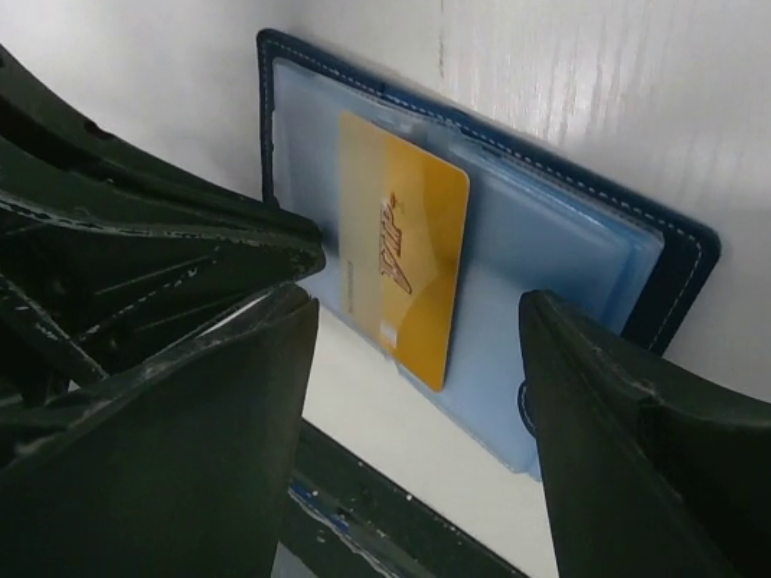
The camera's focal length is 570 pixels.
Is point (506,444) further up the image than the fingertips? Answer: No.
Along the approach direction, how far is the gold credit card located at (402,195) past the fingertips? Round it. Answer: 4 centimetres.
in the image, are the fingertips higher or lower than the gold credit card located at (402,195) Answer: Lower.
